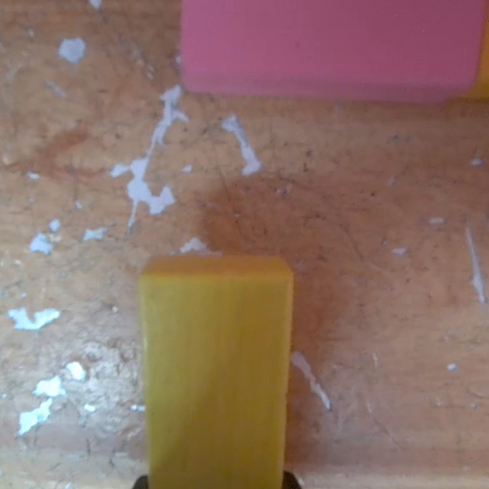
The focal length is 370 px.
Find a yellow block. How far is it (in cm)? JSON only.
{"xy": [218, 302], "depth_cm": 7.5}
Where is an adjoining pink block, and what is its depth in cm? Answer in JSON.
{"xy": [336, 28], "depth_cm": 7.6}
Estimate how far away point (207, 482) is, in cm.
8.2
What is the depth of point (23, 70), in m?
0.096
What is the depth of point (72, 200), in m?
0.102
